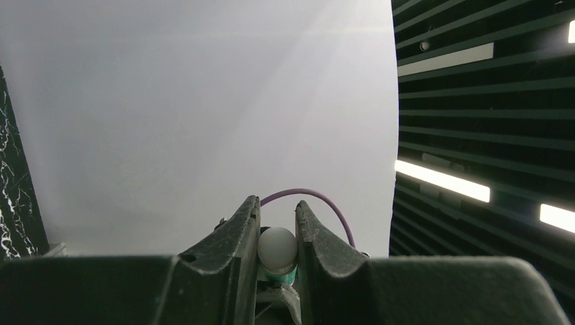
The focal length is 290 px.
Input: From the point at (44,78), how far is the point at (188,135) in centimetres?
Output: around 36 centimetres
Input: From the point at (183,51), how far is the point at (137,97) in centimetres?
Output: around 16 centimetres
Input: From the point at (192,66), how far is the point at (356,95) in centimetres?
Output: around 43 centimetres
